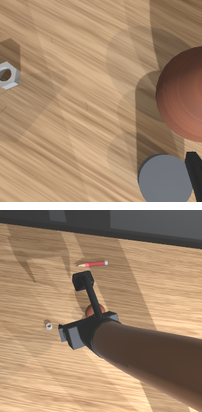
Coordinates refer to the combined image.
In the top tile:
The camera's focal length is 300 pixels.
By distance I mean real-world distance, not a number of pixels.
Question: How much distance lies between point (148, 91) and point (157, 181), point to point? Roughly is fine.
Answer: 6 cm

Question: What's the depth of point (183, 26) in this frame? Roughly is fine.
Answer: 21 cm

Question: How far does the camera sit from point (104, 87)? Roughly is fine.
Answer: 21 cm

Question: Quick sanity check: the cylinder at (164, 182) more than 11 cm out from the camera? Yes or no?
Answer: yes

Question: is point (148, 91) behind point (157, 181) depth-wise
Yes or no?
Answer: yes

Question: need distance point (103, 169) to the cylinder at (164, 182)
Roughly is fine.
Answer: 5 cm

